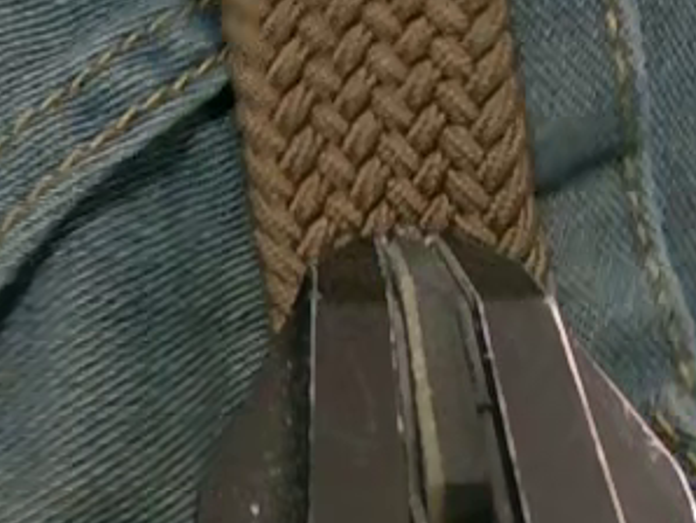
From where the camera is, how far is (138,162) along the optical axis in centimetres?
9.5

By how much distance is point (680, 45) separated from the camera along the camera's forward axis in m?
0.104

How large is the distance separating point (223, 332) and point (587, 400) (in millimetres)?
42

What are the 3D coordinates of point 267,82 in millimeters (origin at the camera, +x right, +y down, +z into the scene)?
(-8, -18, 90)

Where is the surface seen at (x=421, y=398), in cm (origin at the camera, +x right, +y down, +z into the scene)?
(0.5, 1.0, 6.5)

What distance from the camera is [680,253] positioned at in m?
0.103

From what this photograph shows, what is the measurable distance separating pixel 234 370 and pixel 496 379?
37 mm

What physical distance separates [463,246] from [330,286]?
0.015 m

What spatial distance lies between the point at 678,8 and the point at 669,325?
37 mm

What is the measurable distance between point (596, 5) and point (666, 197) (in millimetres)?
23

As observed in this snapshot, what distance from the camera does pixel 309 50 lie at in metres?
0.090

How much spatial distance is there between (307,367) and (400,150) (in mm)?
30

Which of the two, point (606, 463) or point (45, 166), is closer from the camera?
point (606, 463)

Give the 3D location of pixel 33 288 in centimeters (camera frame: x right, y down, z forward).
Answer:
(-3.1, 0.3, 9.1)

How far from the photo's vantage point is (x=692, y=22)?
104mm

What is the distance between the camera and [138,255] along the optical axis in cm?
9.3

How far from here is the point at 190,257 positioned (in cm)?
9.5

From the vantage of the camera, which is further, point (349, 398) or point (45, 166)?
point (45, 166)

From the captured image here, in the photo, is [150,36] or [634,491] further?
[150,36]

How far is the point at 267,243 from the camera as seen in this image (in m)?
0.092

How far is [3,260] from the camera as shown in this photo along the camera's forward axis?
89 millimetres
